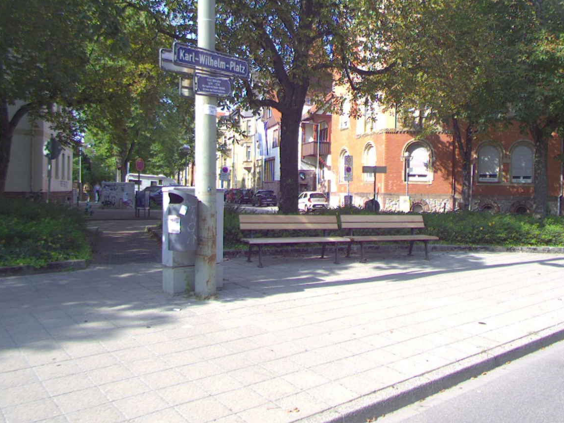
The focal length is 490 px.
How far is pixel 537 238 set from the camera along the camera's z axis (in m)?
11.6

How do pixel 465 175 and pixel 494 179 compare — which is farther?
pixel 494 179

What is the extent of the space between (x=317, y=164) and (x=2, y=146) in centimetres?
3585

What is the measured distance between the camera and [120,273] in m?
7.31

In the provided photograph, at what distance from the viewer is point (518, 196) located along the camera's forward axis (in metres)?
30.2

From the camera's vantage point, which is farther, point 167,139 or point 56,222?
point 167,139

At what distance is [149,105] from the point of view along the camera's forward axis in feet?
34.1

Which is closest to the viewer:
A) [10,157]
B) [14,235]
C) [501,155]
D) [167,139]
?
[14,235]

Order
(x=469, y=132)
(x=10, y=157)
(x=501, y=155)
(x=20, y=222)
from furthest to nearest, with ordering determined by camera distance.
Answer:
(x=501, y=155), (x=469, y=132), (x=10, y=157), (x=20, y=222)

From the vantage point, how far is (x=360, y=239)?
9362 millimetres

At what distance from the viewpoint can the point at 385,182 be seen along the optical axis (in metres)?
31.1

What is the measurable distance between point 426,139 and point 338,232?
22.4 m

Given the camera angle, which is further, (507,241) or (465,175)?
(465,175)

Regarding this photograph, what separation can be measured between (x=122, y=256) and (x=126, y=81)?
721cm

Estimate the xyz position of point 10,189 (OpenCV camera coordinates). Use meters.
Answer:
(-13.56, -1.08, 24.68)

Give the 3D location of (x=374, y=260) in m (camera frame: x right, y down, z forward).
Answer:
(1.76, 0.89, 9.24)

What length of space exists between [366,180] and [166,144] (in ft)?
84.8

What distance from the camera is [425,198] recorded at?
101 feet

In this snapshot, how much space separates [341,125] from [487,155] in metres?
11.6

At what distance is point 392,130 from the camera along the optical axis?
30872mm

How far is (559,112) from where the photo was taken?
16.8 meters

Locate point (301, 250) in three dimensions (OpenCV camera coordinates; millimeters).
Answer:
(394, 750, 9885)

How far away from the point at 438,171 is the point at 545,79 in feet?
56.3
